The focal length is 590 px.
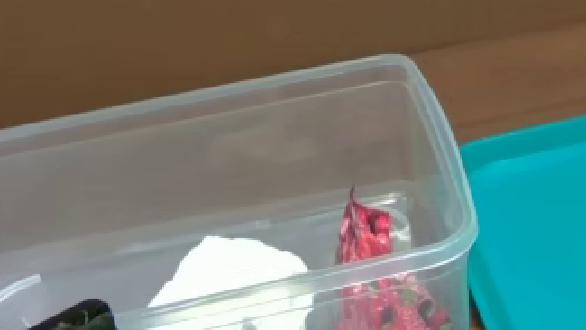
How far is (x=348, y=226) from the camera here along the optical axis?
35.3 cm

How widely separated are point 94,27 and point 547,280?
1.612 ft

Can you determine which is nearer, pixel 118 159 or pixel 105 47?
pixel 118 159

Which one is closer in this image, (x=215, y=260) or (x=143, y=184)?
(x=215, y=260)

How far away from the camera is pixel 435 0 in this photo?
0.573 meters

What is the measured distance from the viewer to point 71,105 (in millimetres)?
660

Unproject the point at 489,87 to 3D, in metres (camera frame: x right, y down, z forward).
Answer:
(0.176, -0.069, 0.502)

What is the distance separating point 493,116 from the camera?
1.509 feet

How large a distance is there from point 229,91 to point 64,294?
0.543 feet

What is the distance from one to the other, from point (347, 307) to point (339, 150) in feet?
0.563

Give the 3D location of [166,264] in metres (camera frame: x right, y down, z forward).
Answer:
(-0.078, 0.063, 0.400)

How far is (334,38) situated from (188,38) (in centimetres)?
14.6

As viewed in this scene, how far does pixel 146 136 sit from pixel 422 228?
17.6 centimetres

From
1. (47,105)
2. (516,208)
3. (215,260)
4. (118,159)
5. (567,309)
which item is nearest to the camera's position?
(567,309)

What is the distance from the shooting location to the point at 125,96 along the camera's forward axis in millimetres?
651

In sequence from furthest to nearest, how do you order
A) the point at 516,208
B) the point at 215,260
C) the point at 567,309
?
the point at 516,208
the point at 215,260
the point at 567,309

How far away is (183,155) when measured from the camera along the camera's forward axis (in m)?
0.383

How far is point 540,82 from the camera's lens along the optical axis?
1.607ft

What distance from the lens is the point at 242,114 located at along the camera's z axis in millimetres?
364

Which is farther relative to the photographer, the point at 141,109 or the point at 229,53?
the point at 229,53

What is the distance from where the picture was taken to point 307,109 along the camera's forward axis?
1.179 feet

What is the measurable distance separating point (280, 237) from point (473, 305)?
0.139 m

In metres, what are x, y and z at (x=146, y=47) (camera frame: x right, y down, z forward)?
(-0.144, -0.119, 0.619)
